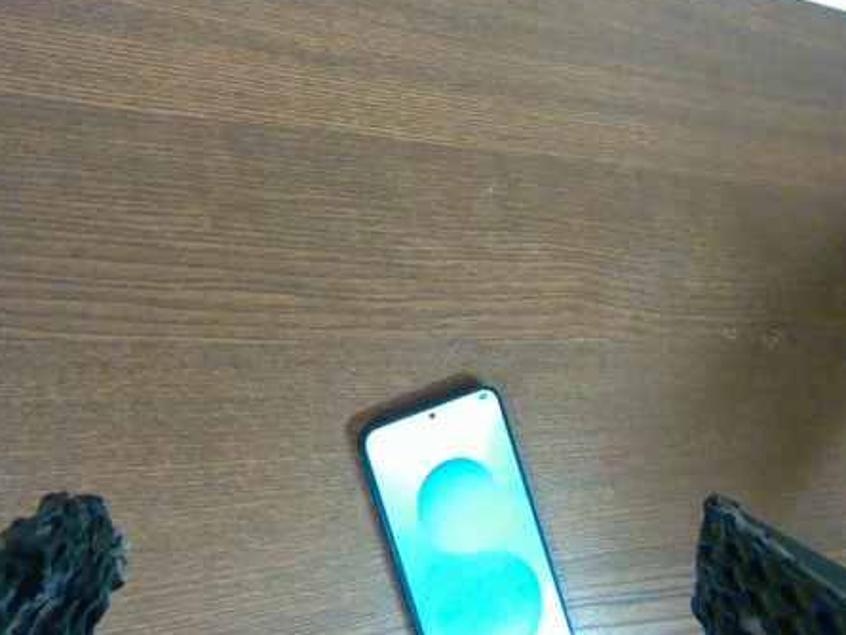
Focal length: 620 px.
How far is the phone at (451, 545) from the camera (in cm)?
31.4
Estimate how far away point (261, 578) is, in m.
0.270
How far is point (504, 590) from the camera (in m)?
0.300
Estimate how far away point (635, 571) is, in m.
0.339
